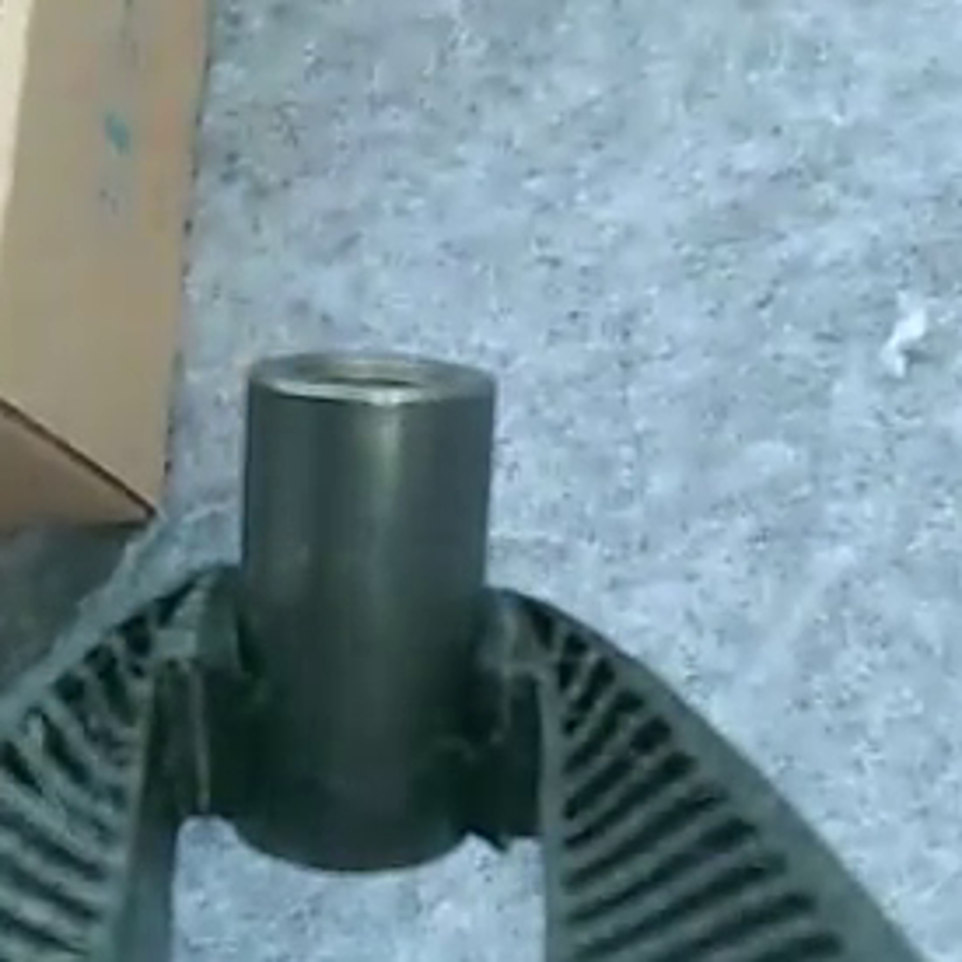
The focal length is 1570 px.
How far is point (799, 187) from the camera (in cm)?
21.2
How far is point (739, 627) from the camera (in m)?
0.19
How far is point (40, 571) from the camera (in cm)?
21.8
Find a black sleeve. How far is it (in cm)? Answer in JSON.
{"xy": [365, 481], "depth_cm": 11.2}
